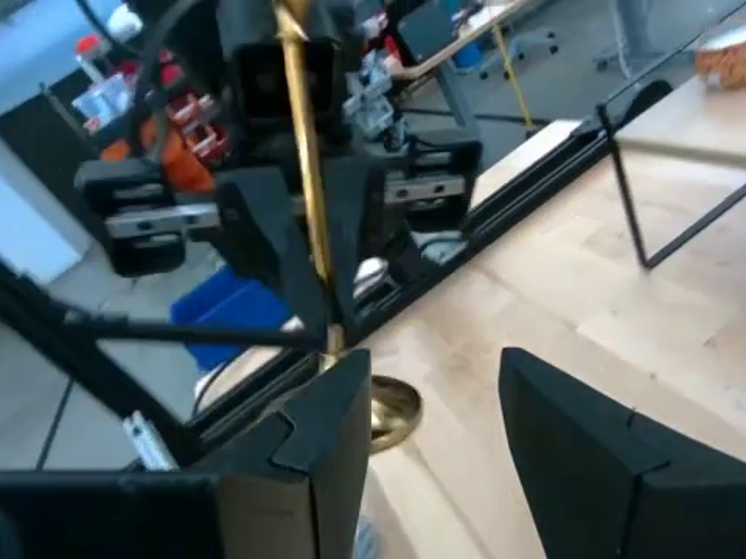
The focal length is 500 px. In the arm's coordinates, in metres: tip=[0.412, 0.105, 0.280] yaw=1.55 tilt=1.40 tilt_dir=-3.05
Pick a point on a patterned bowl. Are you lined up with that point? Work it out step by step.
Patterned bowl: at (745, 48)
Spot straight below the gripper: below the image
Error right in the image ≈ 0.226 m
Error up in the image ≈ 0.321 m
Image right, in the arm's axes = (cos(yaw), sin(yaw)) = (cos(1.55), sin(1.55)) = (0.021, 1.000)
Image up, in the arm's axes = (-sin(yaw), cos(yaw)) = (-1.000, 0.021)
Move = error right × image right + error up × image up = 0.226 × (0.021, 1.000) + 0.321 × (-1.000, 0.021) = (-0.316, 0.233) m
New position = tip + move = (0.412, 0.105) + (-0.316, 0.233) = (0.096, 0.338) m
Distance to move = √((-0.316)² + 0.233²) = 0.393 m
Lined up (within 0.02 m)? 0.393 ≥ 0.02, so no
